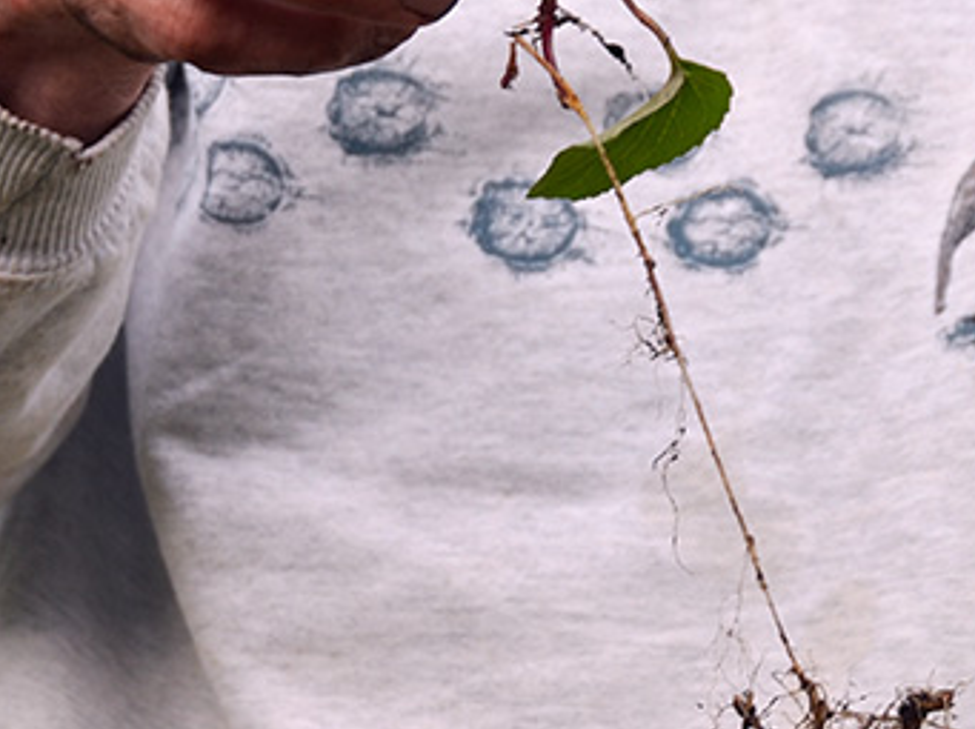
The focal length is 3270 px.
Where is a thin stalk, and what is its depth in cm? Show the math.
Pixel: (679, 364)
Endpoints: (524, 38), (810, 690)
Apparent size = sqrt((810 - 524)**2 + (690 - 38)**2) = 712 px
True size ~ 13.4 cm
Distance = focal length * true size / apparent size = 3270 * 13.4 / 712 = 61.5 cm
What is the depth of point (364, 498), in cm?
71.6
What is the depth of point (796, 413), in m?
0.703
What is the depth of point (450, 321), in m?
0.716
